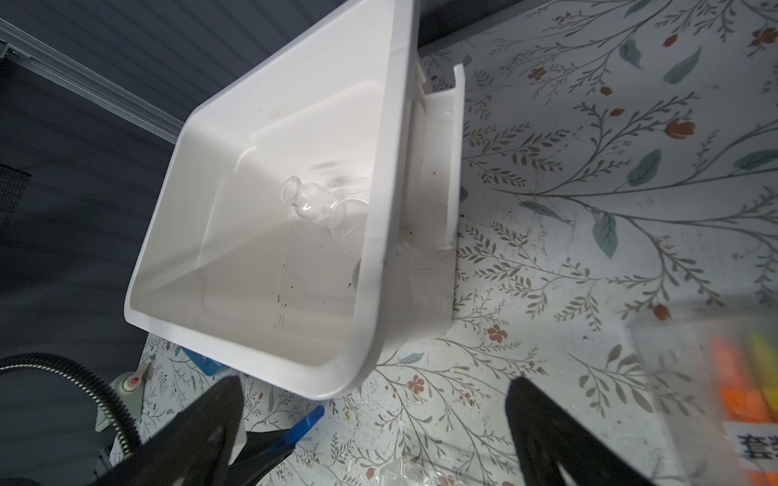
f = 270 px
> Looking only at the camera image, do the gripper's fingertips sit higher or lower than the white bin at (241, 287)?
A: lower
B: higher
A
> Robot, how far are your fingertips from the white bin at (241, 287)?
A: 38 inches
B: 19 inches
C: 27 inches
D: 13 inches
D
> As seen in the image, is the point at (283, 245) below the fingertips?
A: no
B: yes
A
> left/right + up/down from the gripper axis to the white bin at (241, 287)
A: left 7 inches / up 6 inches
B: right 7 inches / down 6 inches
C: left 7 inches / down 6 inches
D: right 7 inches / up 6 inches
C
